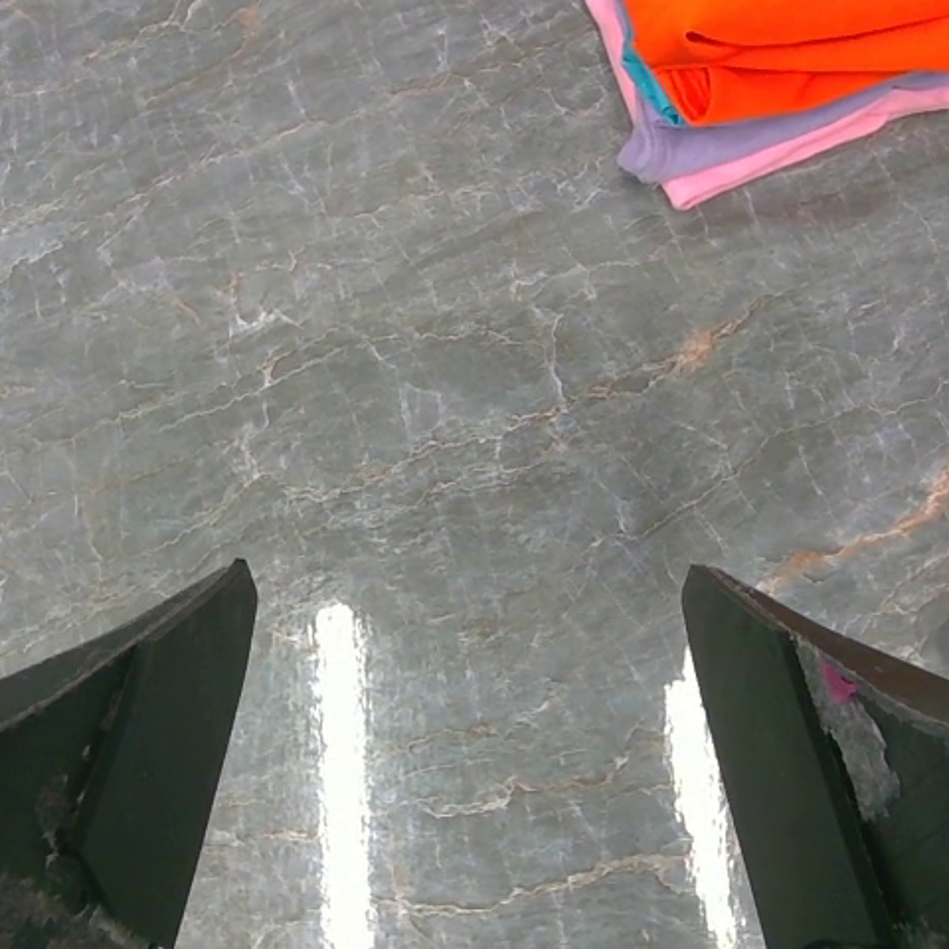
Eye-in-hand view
the orange t-shirt at (797, 48) L/R: Right
